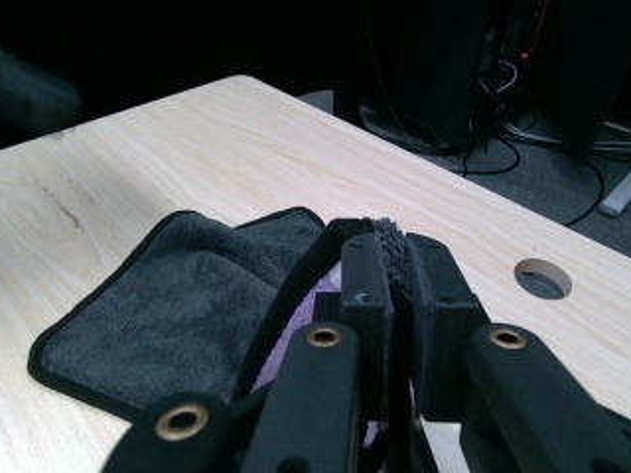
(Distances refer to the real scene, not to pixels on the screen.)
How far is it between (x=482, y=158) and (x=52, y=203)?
1.727m

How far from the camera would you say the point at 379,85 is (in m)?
1.725

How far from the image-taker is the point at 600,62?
1406 mm

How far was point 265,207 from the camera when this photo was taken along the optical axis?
445 millimetres

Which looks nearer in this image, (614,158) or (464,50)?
(464,50)

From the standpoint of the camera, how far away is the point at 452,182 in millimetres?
477

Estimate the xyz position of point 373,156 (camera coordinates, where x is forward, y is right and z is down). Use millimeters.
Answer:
(517, 71, -97)

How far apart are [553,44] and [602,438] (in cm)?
214.8

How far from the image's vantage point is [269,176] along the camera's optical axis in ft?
1.598

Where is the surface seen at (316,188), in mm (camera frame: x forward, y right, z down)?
(469, 2, -53)

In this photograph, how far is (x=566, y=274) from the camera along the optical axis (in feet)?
1.211

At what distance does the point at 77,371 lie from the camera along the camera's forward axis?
0.312m

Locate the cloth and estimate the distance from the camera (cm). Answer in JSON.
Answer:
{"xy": [176, 304], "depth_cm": 35.3}

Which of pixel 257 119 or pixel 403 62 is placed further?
pixel 403 62

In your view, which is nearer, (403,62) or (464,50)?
(464,50)

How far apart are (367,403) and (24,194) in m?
0.507

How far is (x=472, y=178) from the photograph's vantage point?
67.75 inches

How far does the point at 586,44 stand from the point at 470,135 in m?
0.514
